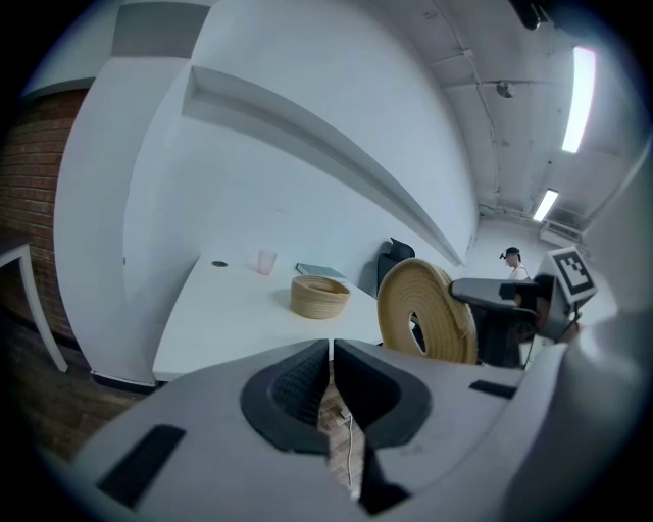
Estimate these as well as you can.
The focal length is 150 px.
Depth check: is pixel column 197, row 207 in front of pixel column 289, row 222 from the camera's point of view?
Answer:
yes
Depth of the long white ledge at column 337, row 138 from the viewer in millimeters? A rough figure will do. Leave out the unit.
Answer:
656
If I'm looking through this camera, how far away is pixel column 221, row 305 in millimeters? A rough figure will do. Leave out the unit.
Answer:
341
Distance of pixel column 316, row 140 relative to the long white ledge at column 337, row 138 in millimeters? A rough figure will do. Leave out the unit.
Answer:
121
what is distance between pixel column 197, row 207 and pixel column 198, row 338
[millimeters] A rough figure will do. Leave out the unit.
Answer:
580
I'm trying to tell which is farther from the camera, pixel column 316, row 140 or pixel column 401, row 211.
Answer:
pixel column 401, row 211
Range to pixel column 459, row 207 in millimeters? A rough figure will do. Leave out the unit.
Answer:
1906
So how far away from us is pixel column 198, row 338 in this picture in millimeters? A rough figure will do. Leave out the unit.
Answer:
216
